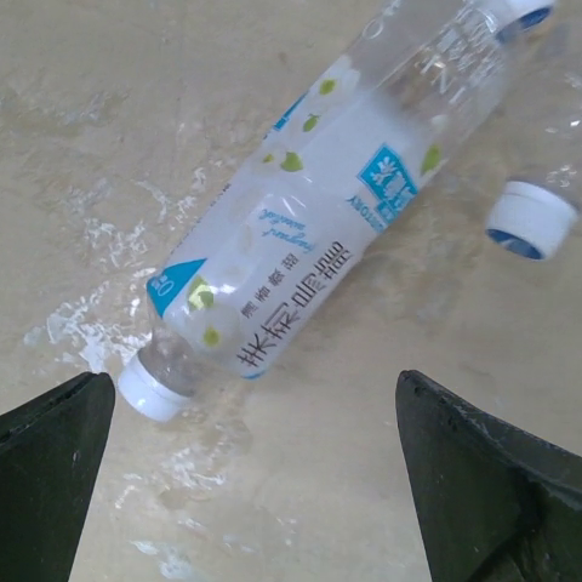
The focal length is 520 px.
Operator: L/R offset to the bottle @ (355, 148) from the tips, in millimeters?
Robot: 35 mm right
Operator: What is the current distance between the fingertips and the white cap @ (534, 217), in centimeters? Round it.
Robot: about 13 cm
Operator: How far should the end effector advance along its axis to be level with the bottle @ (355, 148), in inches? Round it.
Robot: about 3 in
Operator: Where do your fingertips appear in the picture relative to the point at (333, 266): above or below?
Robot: below
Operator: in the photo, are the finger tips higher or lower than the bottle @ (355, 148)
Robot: lower
